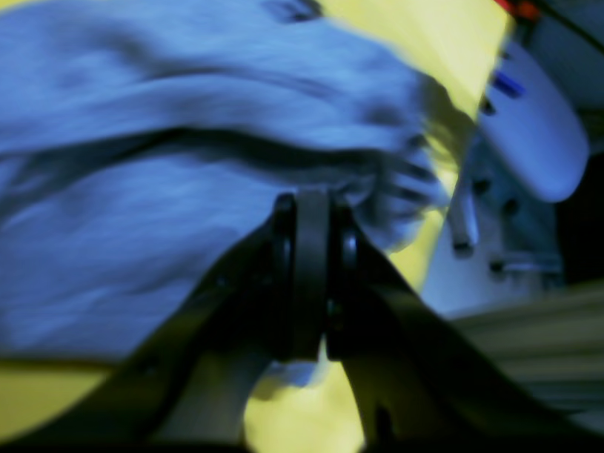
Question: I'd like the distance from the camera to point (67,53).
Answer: About 0.192 m.

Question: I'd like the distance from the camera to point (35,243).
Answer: About 0.165 m.

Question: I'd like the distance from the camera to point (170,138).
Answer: About 0.203 m.

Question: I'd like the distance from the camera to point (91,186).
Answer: About 0.182 m.

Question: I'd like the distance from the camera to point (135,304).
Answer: About 0.174 m.

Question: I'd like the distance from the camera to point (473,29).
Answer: About 0.470 m.

